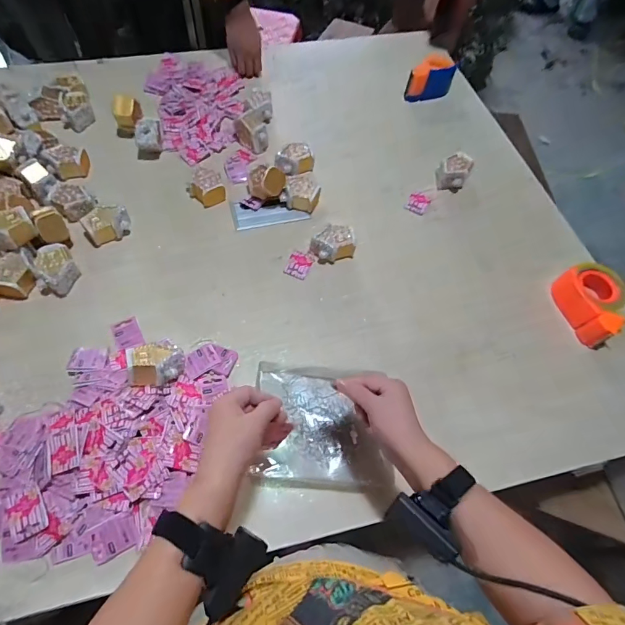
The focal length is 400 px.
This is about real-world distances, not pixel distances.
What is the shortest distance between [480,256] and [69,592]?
35.38 inches

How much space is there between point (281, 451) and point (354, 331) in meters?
0.247

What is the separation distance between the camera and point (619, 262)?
80.00 inches

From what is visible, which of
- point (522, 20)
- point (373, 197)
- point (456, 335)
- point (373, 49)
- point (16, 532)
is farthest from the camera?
point (522, 20)

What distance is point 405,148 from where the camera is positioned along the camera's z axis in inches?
35.37

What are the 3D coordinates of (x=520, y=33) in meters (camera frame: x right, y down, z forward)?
(1.130, -1.532, 2.248)

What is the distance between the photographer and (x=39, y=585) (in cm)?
50.9

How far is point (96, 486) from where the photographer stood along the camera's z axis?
529 mm

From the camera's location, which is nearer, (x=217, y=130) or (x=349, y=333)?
(x=349, y=333)

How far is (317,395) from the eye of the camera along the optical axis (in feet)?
2.164

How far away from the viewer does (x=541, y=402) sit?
72.8 cm

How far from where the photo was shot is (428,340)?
0.734 metres

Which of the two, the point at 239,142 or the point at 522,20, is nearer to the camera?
the point at 239,142

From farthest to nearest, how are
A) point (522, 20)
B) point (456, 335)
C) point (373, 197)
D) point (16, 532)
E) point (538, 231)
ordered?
point (522, 20) → point (538, 231) → point (373, 197) → point (456, 335) → point (16, 532)

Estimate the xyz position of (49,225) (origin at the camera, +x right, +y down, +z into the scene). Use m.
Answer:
(-0.478, -0.158, 0.677)

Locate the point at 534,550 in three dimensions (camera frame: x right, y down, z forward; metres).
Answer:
(0.204, 0.221, 0.393)

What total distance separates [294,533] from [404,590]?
9.94 inches

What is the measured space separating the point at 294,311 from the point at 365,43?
2.803ft

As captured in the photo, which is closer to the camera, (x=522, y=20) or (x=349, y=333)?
(x=349, y=333)

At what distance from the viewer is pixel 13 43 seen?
1.617m

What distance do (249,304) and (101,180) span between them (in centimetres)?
45.7

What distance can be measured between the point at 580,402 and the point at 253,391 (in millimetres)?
610

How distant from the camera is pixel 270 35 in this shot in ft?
5.055
